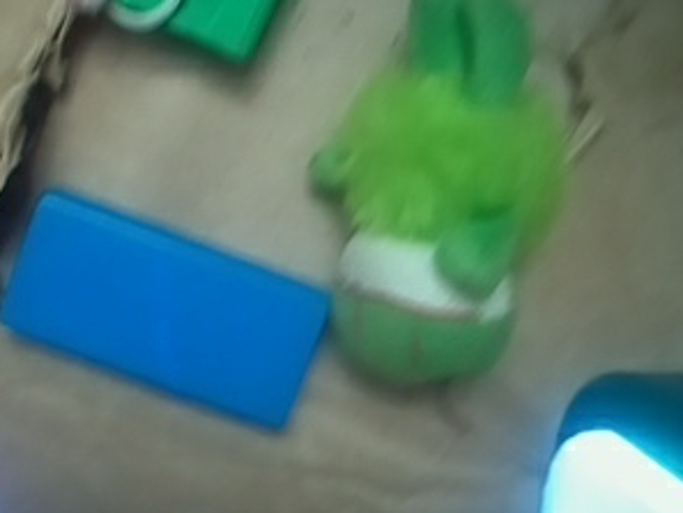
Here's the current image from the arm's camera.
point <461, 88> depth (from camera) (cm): 13.9
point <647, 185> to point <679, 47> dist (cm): 3.0
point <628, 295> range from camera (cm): 17.6
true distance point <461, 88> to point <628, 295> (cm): 6.7
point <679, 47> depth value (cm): 16.8
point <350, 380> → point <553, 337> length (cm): 4.5
